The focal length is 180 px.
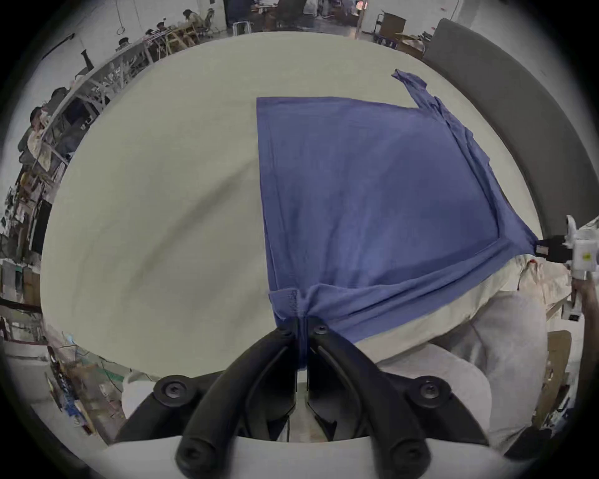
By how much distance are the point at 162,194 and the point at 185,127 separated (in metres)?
0.144

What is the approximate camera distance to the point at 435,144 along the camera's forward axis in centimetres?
23.8

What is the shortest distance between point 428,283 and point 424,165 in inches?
7.20

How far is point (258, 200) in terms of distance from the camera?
0.197m

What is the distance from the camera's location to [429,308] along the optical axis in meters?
0.173

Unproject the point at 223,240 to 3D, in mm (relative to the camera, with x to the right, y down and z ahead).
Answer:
(-81, 0, 179)

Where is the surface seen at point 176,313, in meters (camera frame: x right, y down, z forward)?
(-0.135, 0.080, 0.153)

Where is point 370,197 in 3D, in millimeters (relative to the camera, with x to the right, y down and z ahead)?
(88, -53, 206)

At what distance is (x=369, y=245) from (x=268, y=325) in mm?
136

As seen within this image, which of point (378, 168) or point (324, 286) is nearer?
point (324, 286)

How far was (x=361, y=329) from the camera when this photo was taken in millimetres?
164

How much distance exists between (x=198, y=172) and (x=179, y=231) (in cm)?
8.5

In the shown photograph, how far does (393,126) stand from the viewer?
0.242 m

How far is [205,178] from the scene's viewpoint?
20.0 cm

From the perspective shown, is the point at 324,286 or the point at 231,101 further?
the point at 231,101

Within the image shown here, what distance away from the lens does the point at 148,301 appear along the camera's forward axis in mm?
151

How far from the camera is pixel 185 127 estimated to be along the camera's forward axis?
0.756 ft

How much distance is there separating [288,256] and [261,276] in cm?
3.4

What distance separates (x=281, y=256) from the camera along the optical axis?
17.9cm

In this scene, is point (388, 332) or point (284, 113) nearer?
point (388, 332)

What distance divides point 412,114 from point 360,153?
210 mm
